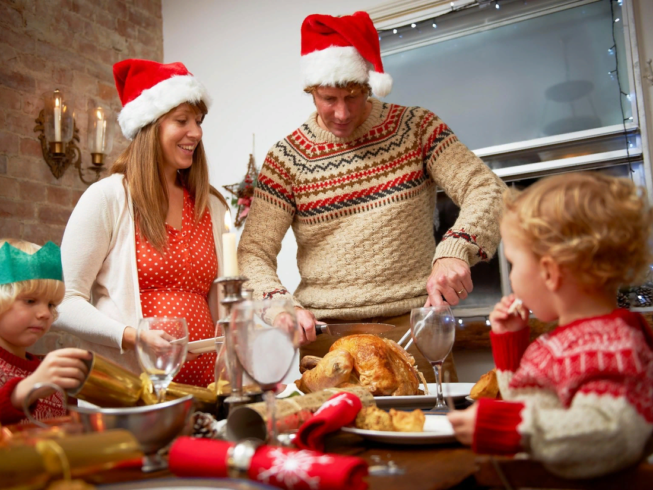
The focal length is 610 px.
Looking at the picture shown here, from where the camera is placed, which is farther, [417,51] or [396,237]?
[417,51]

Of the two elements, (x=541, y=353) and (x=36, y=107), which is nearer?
(x=541, y=353)

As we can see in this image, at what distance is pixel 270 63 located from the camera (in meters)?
3.53

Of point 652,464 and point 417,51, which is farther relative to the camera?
point 417,51

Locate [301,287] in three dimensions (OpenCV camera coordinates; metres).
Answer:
(-0.09, 0.15, 2.17)

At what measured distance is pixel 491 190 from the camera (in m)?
1.91

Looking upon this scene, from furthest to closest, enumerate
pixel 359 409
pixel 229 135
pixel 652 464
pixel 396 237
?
1. pixel 229 135
2. pixel 396 237
3. pixel 359 409
4. pixel 652 464

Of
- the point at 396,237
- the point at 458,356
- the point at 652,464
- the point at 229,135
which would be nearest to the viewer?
the point at 652,464

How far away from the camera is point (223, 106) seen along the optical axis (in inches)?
145

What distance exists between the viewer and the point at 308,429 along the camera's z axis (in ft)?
2.96

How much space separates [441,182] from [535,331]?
36.0 inches

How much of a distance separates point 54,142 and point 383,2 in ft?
5.92

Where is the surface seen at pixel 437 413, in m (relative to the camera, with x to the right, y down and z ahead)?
(0.20, 0.30, 1.10)

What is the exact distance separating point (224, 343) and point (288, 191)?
1066 mm

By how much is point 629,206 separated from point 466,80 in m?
2.48

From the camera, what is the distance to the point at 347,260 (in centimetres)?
203

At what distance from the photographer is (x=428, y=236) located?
6.93 feet

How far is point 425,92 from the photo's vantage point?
10.4ft

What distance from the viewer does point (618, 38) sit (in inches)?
107

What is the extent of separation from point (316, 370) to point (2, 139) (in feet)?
7.58

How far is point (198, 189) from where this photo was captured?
203 cm

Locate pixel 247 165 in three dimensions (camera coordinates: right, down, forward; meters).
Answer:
(-0.46, -0.46, 3.55)

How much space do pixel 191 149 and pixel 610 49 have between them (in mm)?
1942
